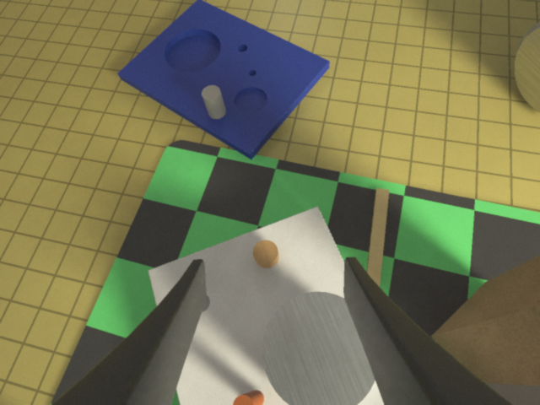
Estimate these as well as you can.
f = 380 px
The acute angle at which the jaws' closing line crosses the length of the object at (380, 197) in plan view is 77°.
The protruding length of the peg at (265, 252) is 10 mm.
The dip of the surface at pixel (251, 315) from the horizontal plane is 0°.
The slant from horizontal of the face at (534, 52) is 90°.
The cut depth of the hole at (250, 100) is 3 mm.
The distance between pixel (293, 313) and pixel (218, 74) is 229 mm.
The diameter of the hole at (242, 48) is 9 mm.
